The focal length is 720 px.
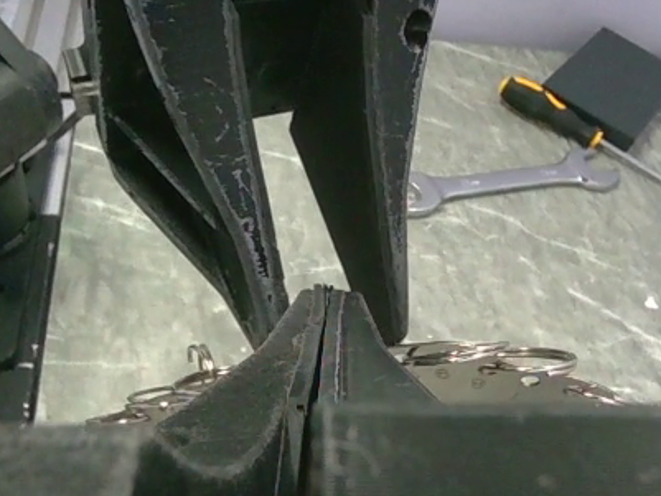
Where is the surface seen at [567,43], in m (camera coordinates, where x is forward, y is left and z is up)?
(0.779, -0.265, 0.228)

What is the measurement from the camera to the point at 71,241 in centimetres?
48.4

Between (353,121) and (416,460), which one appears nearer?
(416,460)

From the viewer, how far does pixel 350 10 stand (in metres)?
0.16

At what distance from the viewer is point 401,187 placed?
0.17 meters

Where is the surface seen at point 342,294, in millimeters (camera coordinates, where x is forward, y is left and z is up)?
(142, -2, -9)

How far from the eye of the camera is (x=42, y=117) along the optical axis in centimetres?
39.1

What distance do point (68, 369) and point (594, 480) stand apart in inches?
17.03

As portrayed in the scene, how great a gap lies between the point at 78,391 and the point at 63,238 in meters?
0.12

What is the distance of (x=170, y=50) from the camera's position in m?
0.14

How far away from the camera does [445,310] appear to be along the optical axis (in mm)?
503

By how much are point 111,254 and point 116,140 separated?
30.9cm

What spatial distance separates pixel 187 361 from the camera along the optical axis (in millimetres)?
444

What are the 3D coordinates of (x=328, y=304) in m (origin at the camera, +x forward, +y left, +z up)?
(0.135, 0.000, -0.010)

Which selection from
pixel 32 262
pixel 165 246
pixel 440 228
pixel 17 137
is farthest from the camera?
pixel 440 228

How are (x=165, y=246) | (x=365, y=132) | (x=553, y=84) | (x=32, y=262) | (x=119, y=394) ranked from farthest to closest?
(x=553, y=84)
(x=165, y=246)
(x=32, y=262)
(x=119, y=394)
(x=365, y=132)

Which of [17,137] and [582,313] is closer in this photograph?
[17,137]

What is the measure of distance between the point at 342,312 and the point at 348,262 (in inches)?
2.64

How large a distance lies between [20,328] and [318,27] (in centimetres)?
32.4

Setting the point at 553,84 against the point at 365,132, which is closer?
the point at 365,132

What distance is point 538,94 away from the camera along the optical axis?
64.3 cm

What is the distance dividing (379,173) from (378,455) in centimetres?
14.0

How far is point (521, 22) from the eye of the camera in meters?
0.75
